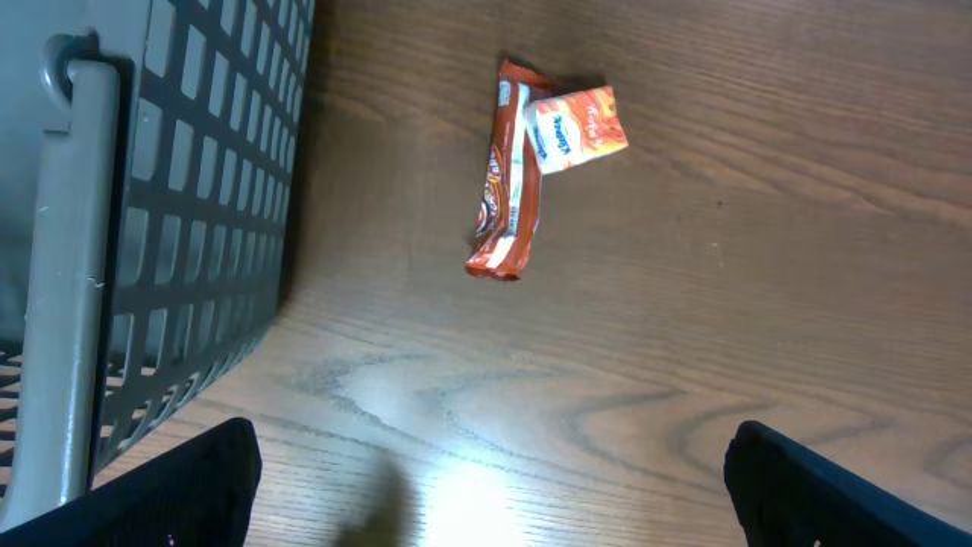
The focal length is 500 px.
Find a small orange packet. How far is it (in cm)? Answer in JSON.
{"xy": [574, 131], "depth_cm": 36.4}
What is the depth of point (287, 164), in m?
0.34
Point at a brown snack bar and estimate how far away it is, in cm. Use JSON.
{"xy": [511, 195], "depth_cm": 37.6}
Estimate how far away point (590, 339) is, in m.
0.41
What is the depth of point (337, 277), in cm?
40.0
